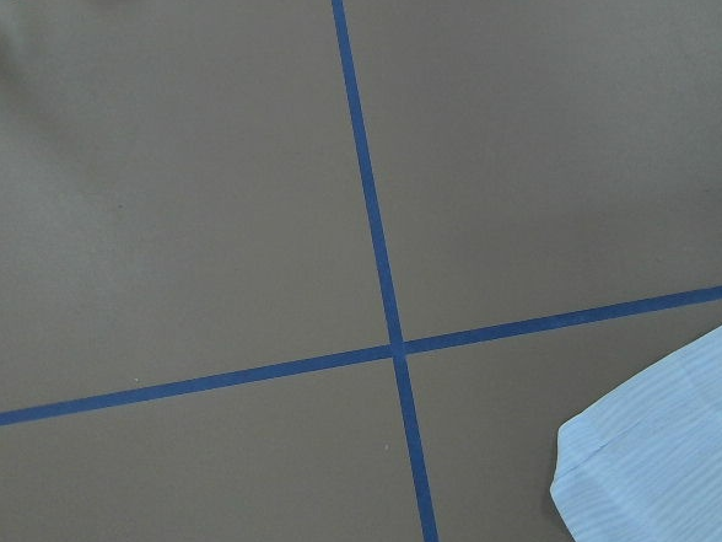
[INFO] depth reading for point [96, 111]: 51.4 cm
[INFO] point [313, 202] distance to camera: 46.9 cm
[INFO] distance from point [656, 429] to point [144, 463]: 36.9 cm
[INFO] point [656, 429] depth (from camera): 39.3 cm
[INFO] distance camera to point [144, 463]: 42.5 cm
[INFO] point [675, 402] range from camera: 39.6 cm
